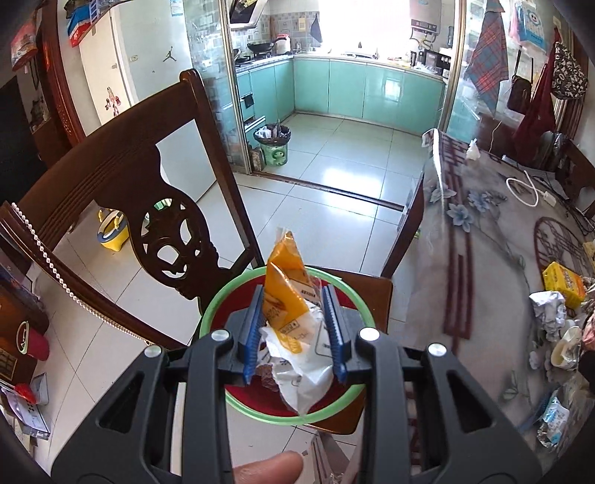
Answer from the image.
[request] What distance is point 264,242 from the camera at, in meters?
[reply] 1.273 m.
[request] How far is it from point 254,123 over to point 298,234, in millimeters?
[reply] 1103 mm.
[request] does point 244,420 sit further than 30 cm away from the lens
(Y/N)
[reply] Y.
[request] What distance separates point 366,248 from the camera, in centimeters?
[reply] 121.4 cm.
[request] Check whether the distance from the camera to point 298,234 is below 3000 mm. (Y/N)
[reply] Y.
